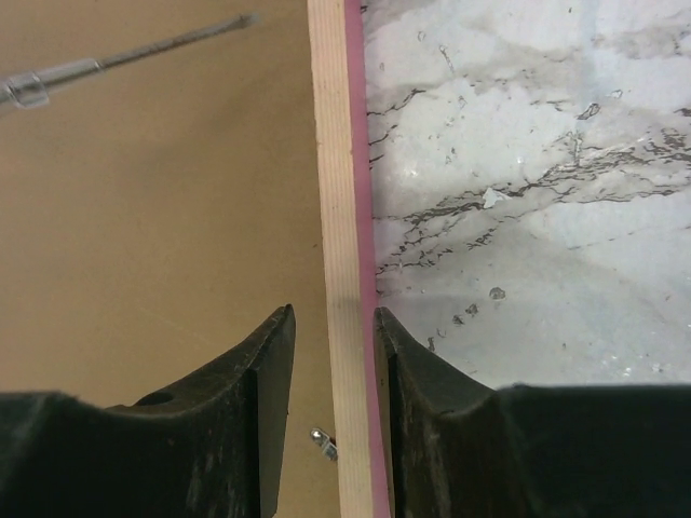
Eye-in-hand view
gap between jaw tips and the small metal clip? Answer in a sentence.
It measures 0.075 meters.
